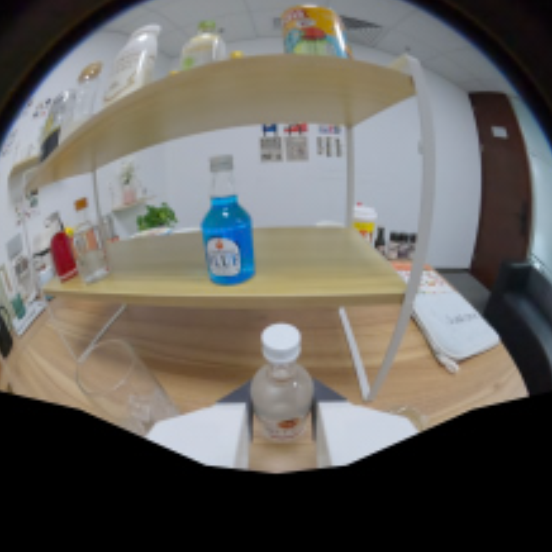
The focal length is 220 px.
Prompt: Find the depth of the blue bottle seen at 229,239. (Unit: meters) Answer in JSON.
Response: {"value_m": 0.155}

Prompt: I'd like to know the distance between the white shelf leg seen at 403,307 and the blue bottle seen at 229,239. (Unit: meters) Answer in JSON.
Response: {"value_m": 0.143}

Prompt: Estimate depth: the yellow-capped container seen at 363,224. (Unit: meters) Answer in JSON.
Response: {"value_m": 0.550}

